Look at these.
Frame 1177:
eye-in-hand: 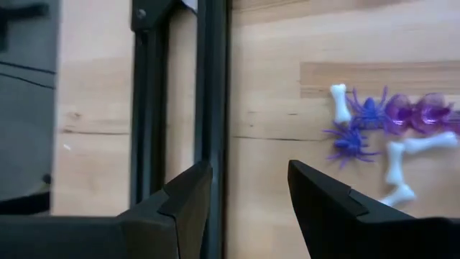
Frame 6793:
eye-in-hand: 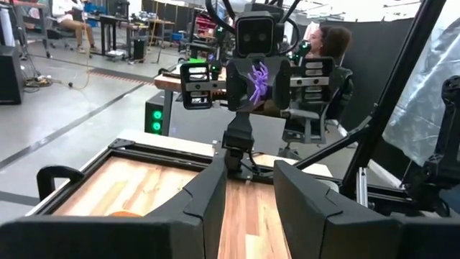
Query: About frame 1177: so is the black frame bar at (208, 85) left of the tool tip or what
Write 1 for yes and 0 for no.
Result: 1
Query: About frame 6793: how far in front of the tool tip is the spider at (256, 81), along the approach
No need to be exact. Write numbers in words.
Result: Thirteen centimetres.
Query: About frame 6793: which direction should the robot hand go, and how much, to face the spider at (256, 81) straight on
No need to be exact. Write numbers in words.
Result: Right: one centimetre, up: two centimetres.
